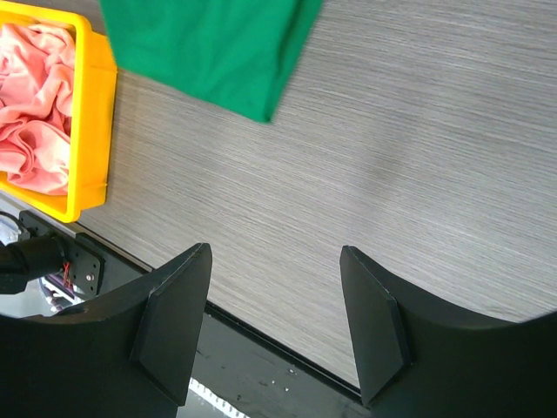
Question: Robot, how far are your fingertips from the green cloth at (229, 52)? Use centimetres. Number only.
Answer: 28

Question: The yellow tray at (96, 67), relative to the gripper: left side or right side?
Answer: left

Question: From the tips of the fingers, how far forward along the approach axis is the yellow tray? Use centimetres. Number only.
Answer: 30

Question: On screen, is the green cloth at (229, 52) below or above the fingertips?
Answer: above

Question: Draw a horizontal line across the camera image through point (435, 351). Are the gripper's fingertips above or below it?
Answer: above

